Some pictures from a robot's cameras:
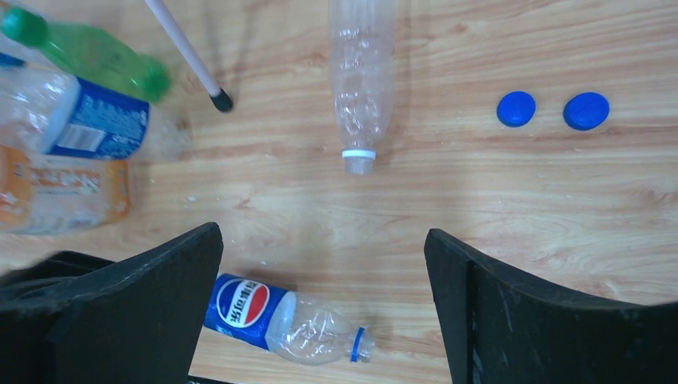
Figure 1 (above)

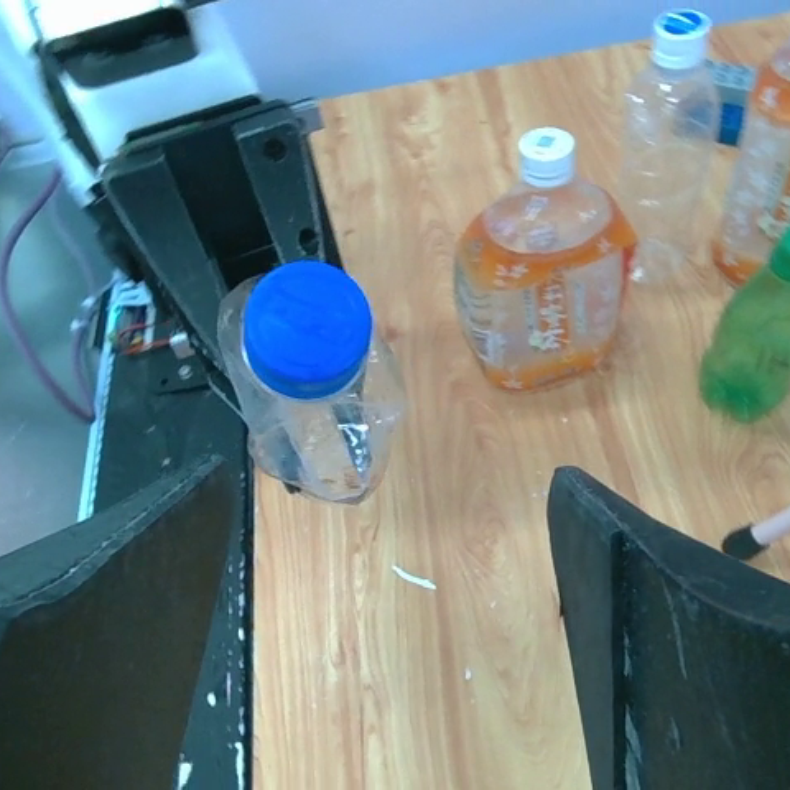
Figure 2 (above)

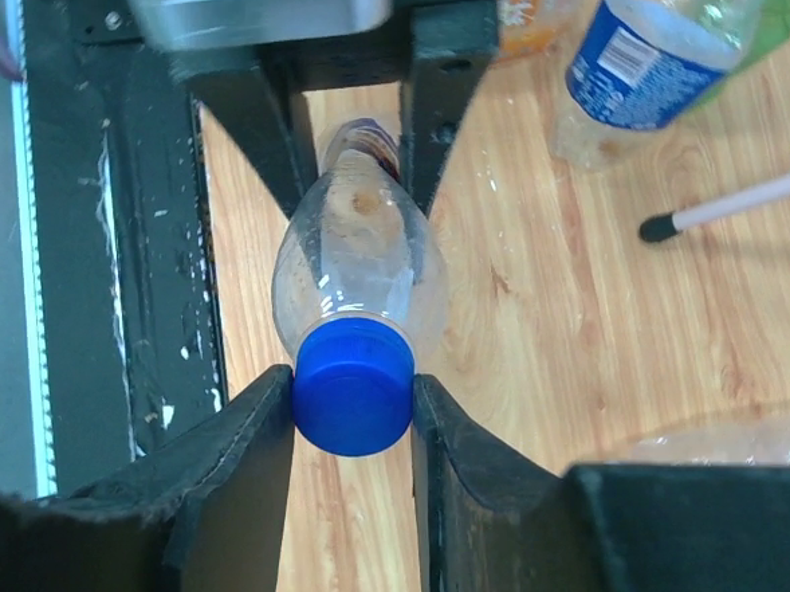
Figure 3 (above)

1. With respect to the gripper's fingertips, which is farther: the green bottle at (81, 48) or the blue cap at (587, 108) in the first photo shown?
green bottle
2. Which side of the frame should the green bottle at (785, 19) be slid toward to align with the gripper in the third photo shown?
left
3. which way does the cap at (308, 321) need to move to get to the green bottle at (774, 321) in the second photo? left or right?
right
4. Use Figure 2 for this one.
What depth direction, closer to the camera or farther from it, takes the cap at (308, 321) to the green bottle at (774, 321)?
farther
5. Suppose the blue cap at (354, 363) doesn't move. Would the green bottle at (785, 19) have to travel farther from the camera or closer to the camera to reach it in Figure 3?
closer
